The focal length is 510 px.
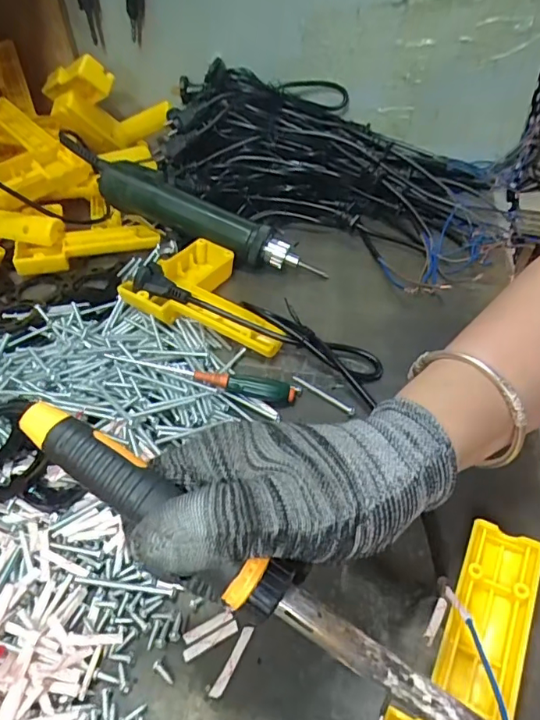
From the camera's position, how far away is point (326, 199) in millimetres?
588

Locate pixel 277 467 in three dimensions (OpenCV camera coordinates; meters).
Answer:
(0.003, 0.039, 0.185)

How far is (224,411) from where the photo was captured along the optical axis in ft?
1.24

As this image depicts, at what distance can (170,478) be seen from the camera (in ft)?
0.64

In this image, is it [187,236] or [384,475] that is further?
[187,236]

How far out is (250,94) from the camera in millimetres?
614

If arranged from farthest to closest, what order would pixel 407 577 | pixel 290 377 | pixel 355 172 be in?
pixel 355 172, pixel 290 377, pixel 407 577

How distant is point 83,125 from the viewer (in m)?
0.67

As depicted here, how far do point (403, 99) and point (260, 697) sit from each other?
2.156 ft

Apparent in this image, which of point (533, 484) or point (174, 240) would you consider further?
point (174, 240)

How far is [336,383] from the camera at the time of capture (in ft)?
1.30

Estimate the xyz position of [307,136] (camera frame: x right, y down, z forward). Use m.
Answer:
(0.045, -0.268, 0.605)

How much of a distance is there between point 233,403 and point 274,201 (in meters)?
0.29

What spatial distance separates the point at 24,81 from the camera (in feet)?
2.20

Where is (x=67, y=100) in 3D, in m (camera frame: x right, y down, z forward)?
(-0.258, -0.331, 0.644)

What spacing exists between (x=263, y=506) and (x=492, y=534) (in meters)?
0.15

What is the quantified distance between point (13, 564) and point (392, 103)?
66.0 centimetres

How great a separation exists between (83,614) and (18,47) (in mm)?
700

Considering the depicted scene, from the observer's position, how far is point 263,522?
0.549ft

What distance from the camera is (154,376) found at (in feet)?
1.28

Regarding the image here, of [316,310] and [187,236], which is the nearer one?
[316,310]

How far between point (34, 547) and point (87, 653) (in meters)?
0.07

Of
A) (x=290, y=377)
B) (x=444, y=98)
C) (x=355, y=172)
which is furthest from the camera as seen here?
(x=444, y=98)
